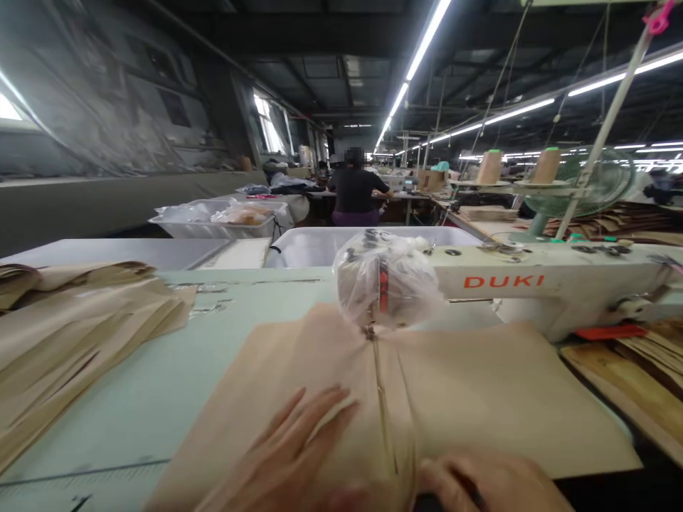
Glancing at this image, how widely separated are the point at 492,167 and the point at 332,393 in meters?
0.682

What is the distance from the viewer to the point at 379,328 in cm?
40.4

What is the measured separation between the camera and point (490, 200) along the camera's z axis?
135.2 centimetres

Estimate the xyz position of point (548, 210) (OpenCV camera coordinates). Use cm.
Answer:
(84.7, -25.2, 73.6)

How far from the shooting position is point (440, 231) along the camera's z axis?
1.214 meters

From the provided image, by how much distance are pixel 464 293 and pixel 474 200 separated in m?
1.474

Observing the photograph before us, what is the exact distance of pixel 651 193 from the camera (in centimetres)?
142.1

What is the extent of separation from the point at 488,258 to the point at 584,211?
2.737ft

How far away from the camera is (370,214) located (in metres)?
1.909

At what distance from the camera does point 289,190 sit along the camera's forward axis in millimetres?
2246

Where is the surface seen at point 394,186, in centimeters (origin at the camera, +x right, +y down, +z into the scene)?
(53.1, -92.5, 213.1)

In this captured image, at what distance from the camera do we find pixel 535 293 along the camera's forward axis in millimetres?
245

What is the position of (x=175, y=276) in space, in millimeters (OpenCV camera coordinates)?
(-427, 73, 706)

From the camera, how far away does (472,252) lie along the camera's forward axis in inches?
10.21

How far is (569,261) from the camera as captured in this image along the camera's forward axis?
0.735 ft

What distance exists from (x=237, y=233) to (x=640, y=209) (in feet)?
6.594

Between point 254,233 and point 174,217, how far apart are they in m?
0.552

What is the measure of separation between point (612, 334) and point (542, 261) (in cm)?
22.5
